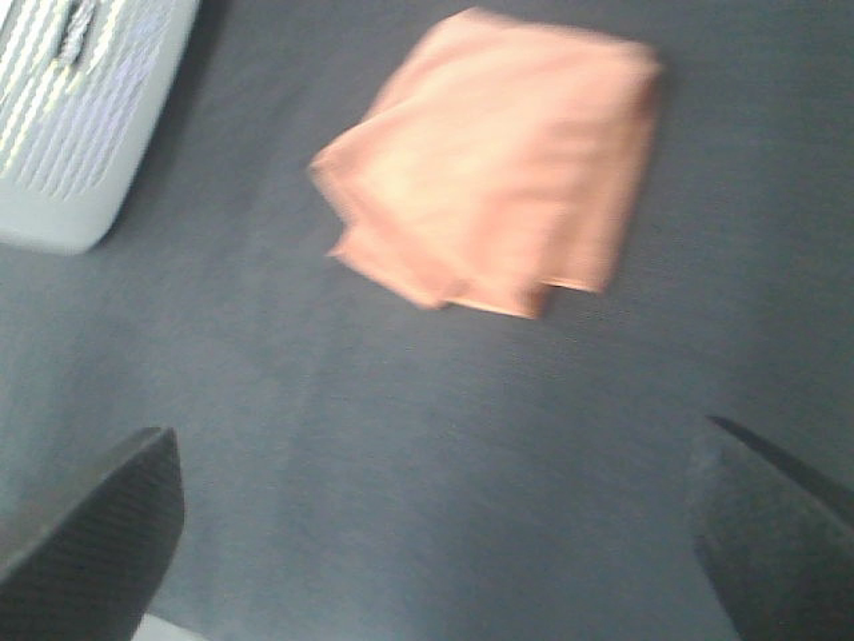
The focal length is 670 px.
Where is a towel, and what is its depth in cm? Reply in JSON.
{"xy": [482, 186], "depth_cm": 37.3}
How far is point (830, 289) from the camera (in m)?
0.328
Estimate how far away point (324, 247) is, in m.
0.440
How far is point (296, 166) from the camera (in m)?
0.462
